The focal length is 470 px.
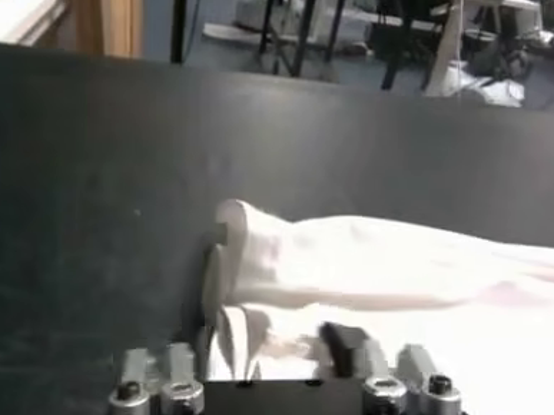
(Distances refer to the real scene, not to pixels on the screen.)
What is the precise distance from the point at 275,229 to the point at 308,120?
21.1cm

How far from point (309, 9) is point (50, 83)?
6.497ft

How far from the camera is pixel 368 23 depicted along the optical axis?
394.8cm

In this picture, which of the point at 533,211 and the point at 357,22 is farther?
the point at 357,22

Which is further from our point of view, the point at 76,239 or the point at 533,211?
the point at 533,211

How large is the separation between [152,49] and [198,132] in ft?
9.32

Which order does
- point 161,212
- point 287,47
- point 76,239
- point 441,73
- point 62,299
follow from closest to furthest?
point 62,299 < point 76,239 < point 161,212 < point 441,73 < point 287,47

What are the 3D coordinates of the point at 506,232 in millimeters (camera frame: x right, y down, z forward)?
(176, 20, 370)

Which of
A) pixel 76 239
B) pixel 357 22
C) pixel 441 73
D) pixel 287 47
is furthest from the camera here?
pixel 357 22

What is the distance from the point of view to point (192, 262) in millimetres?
273

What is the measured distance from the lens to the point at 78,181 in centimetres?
31.6

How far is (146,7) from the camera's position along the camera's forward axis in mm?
3718

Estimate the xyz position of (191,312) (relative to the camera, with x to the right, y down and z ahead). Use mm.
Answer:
(-45, 55, 243)

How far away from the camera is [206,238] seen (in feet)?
0.97

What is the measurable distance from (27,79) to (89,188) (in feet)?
0.62

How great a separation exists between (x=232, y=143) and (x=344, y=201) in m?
0.11

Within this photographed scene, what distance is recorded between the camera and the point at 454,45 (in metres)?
1.69

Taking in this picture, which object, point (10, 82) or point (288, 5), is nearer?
point (10, 82)

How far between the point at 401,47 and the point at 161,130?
88.41 inches

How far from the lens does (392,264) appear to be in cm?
29.3

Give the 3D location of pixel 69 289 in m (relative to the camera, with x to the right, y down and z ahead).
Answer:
(-0.108, 0.043, 0.237)

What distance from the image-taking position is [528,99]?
9.246ft

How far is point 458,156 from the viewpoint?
468mm
